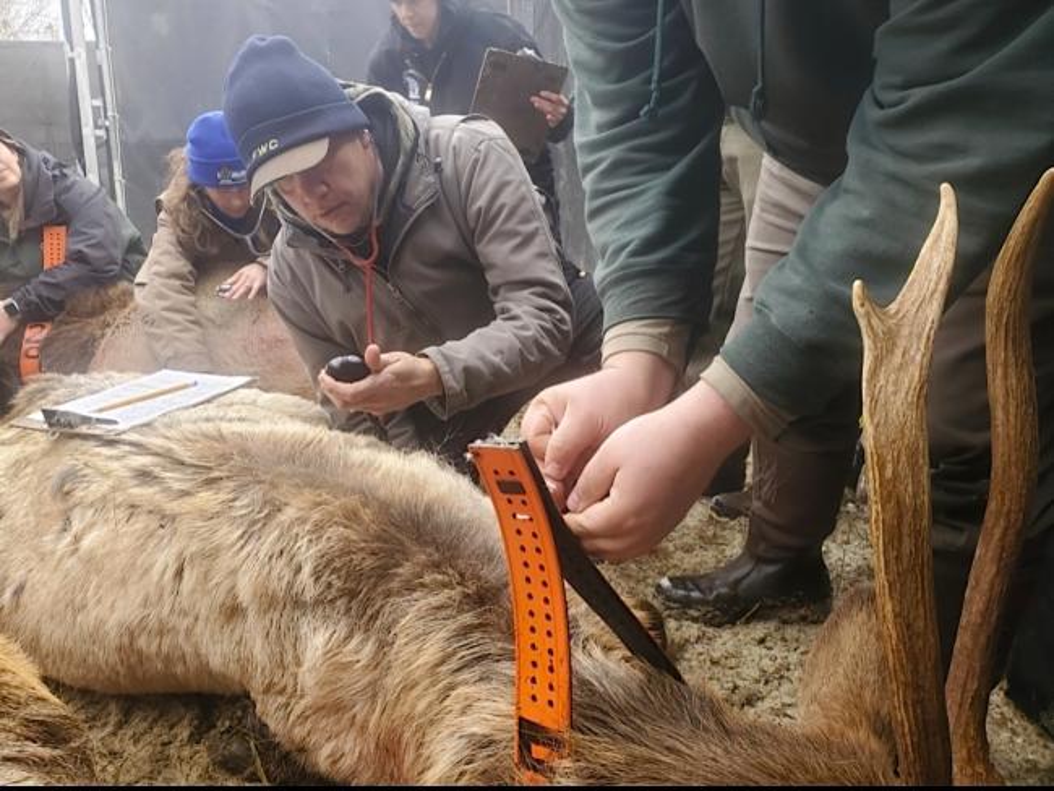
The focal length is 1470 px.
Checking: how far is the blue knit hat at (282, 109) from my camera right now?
It's roughly 208.8 centimetres from the lens.
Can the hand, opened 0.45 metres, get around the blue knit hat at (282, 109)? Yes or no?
Yes.
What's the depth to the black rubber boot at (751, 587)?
Depth: 202.2 centimetres.
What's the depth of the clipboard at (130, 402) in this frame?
That's 205.8 centimetres.
